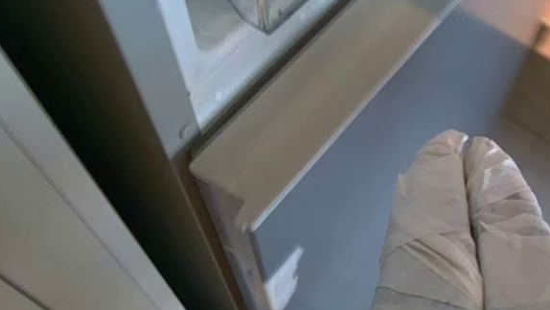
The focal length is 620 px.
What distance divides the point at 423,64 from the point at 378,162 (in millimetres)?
95

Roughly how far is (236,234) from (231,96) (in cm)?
9.1

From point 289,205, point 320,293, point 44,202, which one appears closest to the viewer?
point 44,202

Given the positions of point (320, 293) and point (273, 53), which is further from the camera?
point (320, 293)

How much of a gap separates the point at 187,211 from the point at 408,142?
23.3 cm

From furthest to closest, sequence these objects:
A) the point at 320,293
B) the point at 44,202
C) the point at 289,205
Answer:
1. the point at 320,293
2. the point at 289,205
3. the point at 44,202

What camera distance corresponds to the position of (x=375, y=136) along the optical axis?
0.50m

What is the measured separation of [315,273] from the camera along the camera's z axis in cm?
55.6

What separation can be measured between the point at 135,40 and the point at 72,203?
10.9 centimetres

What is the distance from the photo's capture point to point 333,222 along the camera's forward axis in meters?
0.53

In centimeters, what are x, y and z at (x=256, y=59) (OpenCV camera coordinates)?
(-1.1, -6.4, 44.0)

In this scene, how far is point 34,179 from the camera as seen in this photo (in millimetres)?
352

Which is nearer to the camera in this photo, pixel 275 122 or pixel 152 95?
pixel 152 95

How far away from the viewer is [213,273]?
54.9 cm

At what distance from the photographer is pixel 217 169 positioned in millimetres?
418

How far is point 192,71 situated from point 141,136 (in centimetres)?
4.9

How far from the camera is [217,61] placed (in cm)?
40.8

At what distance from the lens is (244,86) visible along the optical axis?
0.44m

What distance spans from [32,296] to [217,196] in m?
0.12

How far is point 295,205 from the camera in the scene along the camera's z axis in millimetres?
431

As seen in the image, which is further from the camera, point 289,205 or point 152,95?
point 289,205

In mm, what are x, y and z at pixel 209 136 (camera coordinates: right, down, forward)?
(-41, -12, 433)

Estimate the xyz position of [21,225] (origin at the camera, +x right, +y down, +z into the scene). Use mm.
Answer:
(-129, 37, 359)
